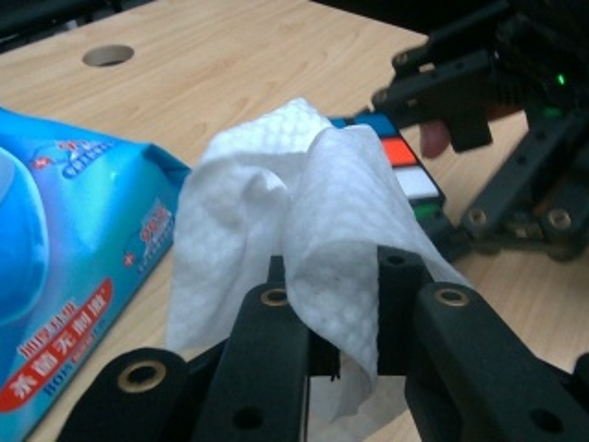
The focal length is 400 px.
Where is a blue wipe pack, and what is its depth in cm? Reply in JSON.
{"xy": [45, 197], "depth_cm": 16.0}
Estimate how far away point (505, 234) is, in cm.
12.4
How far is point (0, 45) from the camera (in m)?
0.925
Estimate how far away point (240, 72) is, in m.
0.379
